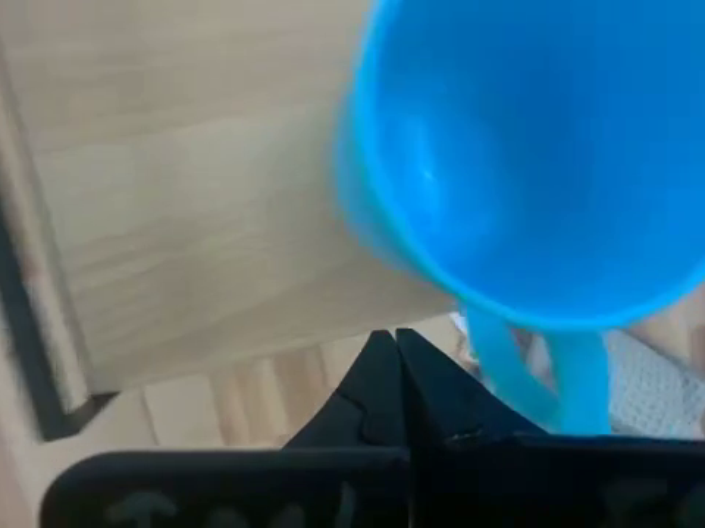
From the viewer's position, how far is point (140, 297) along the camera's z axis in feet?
0.56

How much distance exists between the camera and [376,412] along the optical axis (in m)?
0.07

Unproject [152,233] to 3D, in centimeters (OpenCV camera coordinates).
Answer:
(-7.2, -1.1, 16.9)

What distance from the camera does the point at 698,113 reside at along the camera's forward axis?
0.10 metres

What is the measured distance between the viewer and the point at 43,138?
0.16m

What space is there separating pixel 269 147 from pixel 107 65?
0.06 metres

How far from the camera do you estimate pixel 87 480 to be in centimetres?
3.5

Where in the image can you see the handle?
(558,368)

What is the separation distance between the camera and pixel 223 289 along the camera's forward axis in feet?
0.57

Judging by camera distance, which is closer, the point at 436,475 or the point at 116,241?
the point at 436,475

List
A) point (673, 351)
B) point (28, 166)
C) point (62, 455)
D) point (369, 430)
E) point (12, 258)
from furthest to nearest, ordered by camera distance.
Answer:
point (673, 351) > point (62, 455) > point (28, 166) > point (12, 258) > point (369, 430)

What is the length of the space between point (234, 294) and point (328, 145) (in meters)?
0.06

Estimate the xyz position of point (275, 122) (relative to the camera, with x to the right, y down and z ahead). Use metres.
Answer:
(-0.028, -0.051, 0.171)

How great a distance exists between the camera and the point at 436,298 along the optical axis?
185 millimetres

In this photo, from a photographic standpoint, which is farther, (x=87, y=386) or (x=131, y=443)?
(x=131, y=443)

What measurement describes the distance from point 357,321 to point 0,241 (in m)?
0.12

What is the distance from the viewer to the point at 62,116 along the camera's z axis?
16.2 cm

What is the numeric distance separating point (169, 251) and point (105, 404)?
5.9cm
